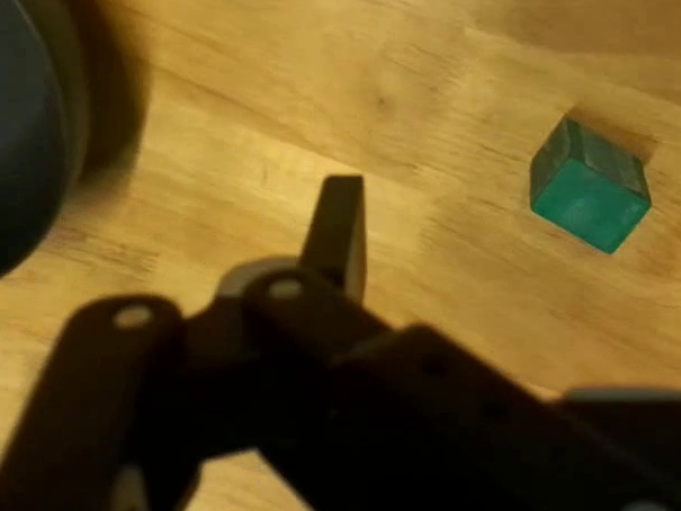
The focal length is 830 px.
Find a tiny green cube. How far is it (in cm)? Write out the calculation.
Pixel: (588, 175)
Edges: (536, 155), (640, 218)
Span in pixels = sqrt((640 - 536)^2 + (218 - 155)^2) = 122 px
Actual span ≈ 4.8 cm
Distance from the camera = focal length * actual span / span in pixels = 830 * 4.8 / 122 = 32.7 cm
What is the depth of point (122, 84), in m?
0.348
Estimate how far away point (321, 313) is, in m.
0.108
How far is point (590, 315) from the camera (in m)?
0.363
